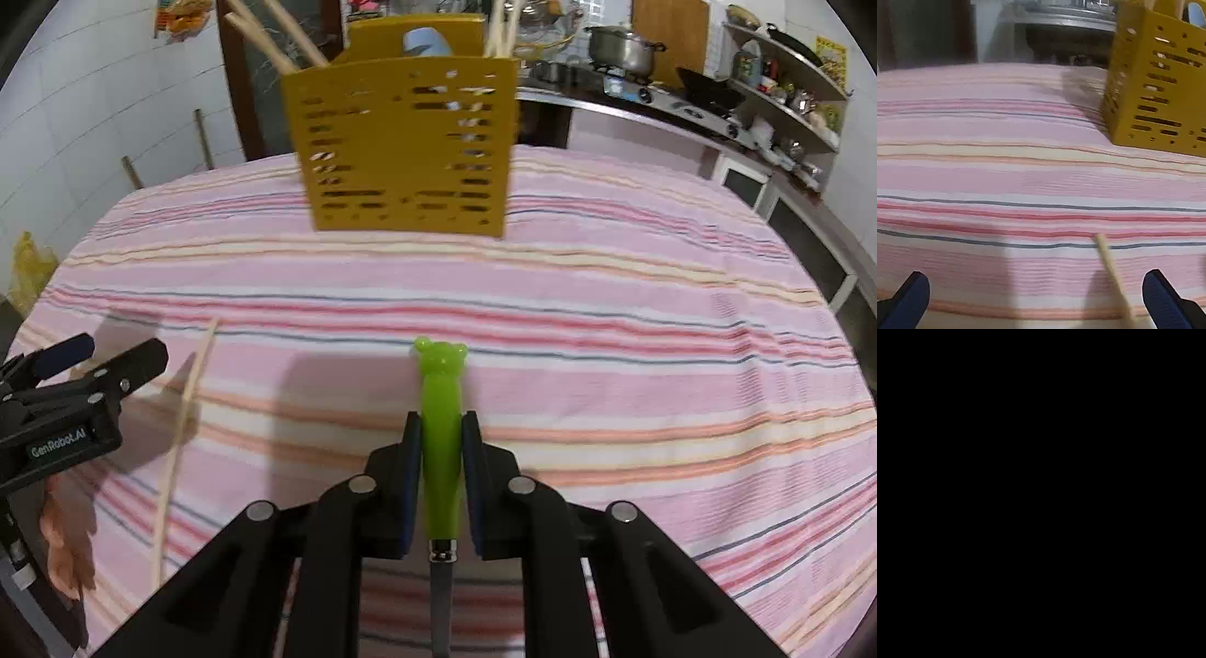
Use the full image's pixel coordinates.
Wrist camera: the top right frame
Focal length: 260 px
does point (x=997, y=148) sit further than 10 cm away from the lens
yes
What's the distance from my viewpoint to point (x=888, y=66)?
about 140.3 cm
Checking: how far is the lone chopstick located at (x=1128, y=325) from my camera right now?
about 11.5 cm
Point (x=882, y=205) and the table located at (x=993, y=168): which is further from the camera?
the table located at (x=993, y=168)
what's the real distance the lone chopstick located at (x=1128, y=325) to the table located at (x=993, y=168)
about 14.4 cm
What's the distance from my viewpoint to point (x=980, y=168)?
about 19.8 cm
